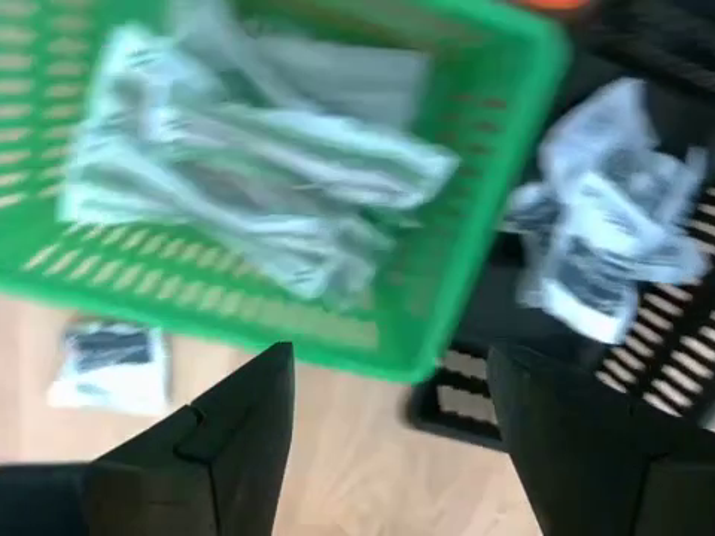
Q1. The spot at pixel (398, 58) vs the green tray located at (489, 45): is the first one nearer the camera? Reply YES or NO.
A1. NO

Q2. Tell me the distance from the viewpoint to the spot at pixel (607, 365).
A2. about 21.5 cm

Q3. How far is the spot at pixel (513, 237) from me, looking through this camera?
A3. about 19.6 cm

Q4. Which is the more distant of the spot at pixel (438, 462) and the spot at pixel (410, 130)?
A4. the spot at pixel (438, 462)

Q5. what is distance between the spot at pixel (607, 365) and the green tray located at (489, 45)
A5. about 15.1 cm

